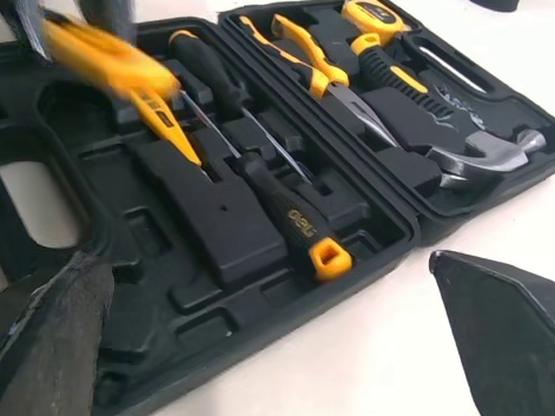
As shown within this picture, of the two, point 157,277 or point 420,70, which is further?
point 420,70

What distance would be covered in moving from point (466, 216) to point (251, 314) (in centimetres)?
13.3

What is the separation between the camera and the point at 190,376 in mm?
164

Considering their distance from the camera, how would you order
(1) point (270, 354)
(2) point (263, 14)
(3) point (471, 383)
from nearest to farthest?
(3) point (471, 383)
(1) point (270, 354)
(2) point (263, 14)

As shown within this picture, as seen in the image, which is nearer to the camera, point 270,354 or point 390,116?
point 270,354

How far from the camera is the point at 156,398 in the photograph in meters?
0.156

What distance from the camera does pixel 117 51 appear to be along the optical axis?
0.646 feet

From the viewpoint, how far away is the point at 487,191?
0.284 metres

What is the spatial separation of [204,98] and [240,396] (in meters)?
0.184

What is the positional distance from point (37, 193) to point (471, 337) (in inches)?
8.46

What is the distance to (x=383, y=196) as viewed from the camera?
10.15 inches

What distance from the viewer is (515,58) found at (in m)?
0.491

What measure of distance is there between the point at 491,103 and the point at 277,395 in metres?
0.281

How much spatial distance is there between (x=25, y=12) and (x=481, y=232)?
0.899 ft

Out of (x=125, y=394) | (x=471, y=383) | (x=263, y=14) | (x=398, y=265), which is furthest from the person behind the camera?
(x=263, y=14)

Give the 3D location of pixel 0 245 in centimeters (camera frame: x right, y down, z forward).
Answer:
(-11.2, 1.5, 17.8)

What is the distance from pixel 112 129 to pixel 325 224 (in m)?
0.136

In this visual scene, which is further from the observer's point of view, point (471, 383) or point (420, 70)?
point (420, 70)

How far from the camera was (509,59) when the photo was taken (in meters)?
0.485

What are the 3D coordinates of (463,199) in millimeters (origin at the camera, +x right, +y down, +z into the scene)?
(113, -5, 289)

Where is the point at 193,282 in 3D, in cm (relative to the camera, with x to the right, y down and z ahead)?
(-3.8, 3.4, 20.8)

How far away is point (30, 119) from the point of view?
235 millimetres

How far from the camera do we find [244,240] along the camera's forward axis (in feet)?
0.733
